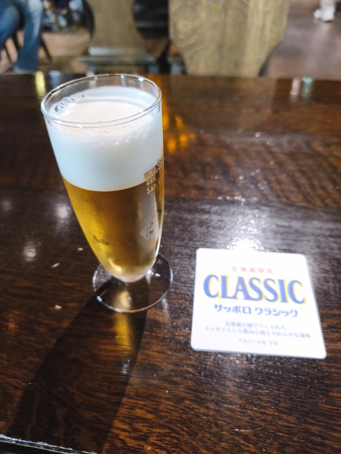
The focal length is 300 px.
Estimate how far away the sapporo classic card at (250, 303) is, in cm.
24.0
